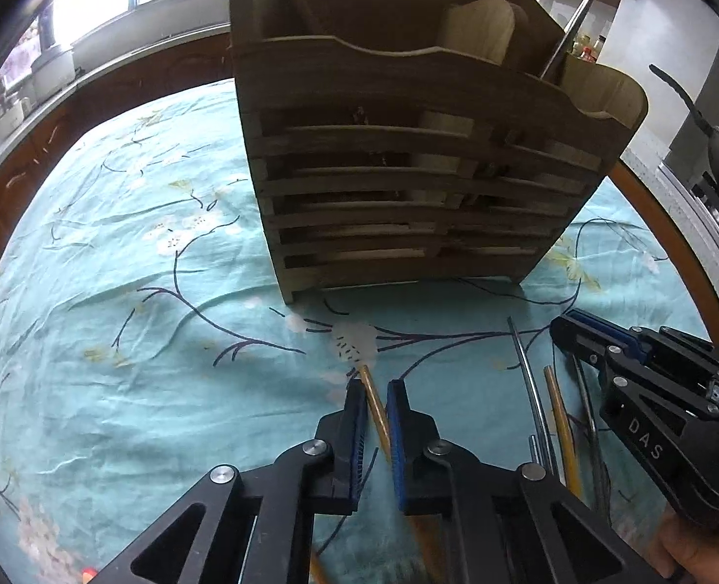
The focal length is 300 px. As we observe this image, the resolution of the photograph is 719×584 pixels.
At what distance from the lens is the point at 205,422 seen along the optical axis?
0.12 meters

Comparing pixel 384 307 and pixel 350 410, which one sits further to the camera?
pixel 384 307

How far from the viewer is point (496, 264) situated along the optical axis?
0.15m

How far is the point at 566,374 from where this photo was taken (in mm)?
141

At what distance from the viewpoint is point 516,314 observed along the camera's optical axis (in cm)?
15.9

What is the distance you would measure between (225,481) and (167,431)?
0.08 metres

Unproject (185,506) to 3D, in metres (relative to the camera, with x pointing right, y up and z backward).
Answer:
(-0.041, -0.048, -0.050)

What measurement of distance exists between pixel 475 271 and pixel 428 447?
4.21 inches

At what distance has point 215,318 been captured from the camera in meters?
0.14

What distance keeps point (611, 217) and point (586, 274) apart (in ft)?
0.43

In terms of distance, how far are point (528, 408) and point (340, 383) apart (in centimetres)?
9.4

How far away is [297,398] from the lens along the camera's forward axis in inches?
5.10

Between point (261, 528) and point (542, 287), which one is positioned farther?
point (542, 287)

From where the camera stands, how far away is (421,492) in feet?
0.20

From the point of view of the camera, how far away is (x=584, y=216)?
216 millimetres

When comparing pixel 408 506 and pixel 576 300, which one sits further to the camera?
pixel 576 300

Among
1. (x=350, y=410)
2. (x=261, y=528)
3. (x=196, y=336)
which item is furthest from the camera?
(x=196, y=336)

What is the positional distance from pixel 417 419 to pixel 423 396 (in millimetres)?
43

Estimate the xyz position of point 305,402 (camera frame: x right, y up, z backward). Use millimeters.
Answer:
(-24, -48, -129)

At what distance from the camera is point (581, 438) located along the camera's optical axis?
0.394ft

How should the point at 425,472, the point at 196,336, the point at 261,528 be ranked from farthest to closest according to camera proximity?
the point at 196,336
the point at 425,472
the point at 261,528

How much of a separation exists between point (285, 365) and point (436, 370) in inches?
2.76

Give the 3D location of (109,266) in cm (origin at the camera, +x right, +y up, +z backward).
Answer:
(-16.6, 2.0, -15.6)
